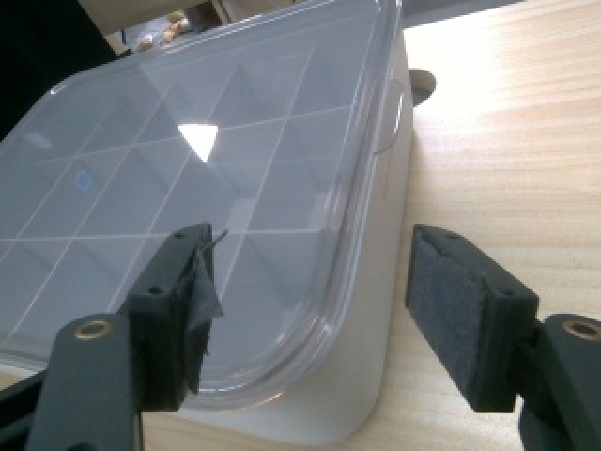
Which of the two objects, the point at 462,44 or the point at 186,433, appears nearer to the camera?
the point at 186,433

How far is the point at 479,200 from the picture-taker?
22.4 cm

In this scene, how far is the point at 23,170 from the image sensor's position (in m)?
0.307

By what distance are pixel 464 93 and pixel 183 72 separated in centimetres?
20.0

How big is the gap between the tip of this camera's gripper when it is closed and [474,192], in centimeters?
14.9

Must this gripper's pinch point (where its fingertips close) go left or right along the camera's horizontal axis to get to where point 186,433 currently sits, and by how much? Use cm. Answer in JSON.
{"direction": "left", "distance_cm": 6.1}

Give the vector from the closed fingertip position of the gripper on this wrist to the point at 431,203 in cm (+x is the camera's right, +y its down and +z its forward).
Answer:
(7.1, -1.9, 12.1)

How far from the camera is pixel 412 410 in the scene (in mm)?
177

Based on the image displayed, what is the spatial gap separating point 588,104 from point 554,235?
85mm

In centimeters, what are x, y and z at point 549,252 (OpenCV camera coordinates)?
(11.4, 1.3, 19.4)

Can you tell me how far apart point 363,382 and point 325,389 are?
0.027m

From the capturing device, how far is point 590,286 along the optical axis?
180 mm

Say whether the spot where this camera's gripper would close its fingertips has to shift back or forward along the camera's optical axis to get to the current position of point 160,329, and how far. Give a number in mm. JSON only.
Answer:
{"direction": "back", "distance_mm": 41}

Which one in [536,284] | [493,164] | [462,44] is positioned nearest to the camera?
[536,284]

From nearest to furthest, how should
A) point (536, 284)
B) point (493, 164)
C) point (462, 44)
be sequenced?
1. point (536, 284)
2. point (493, 164)
3. point (462, 44)

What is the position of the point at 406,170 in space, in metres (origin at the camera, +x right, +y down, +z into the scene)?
(0.062, -0.033, 0.246)

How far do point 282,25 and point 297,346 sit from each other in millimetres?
236

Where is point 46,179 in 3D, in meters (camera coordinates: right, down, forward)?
(-0.188, -0.034, 0.288)

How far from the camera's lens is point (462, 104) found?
0.264m

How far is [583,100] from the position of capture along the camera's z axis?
0.231 meters

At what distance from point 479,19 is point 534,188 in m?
0.155

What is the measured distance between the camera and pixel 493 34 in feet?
0.942

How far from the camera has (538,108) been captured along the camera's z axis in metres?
0.240

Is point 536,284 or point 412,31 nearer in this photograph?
point 536,284

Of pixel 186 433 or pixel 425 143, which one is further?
pixel 425 143

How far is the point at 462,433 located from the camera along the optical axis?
6.56 inches

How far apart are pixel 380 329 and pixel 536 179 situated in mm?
116
